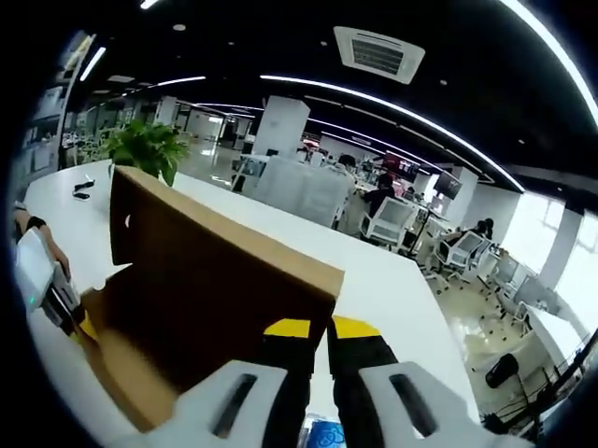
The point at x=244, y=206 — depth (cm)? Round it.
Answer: 86
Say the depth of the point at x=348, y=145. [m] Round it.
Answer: 5.08
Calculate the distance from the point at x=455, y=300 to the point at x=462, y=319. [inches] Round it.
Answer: 19
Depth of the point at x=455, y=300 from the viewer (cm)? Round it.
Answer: 228
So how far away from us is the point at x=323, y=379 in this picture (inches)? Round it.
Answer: 10
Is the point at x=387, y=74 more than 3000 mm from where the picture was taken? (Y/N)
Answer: N
